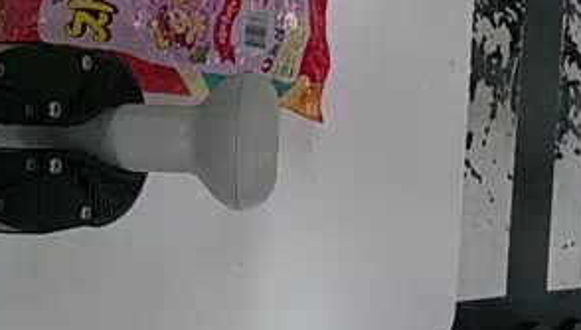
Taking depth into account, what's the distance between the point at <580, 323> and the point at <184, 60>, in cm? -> 259.4 centimetres
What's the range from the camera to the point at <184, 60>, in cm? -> 27.8 centimetres
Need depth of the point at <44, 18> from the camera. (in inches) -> 9.5 inches
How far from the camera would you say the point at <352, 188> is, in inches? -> 16.6 inches
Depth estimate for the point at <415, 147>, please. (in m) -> 0.466 metres
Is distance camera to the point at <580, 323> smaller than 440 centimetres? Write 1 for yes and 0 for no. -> 1
